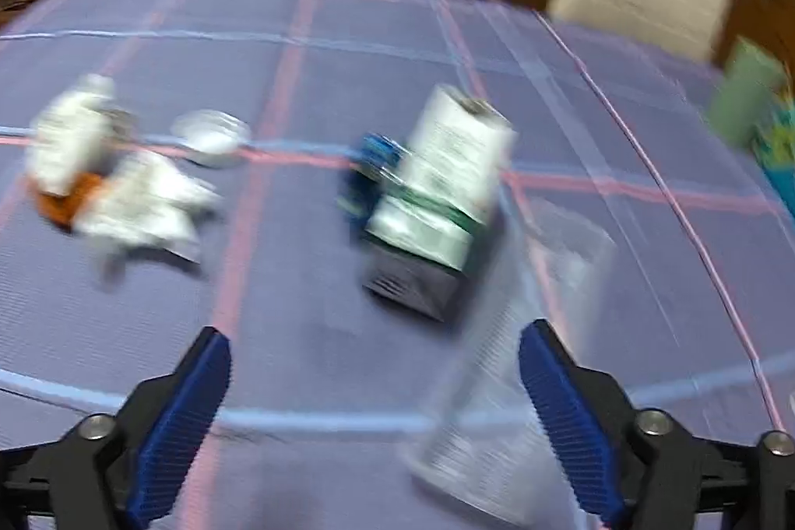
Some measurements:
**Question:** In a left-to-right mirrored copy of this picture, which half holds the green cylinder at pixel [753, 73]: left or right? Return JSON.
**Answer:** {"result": "left"}

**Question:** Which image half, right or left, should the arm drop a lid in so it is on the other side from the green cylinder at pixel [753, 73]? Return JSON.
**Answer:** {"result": "left"}

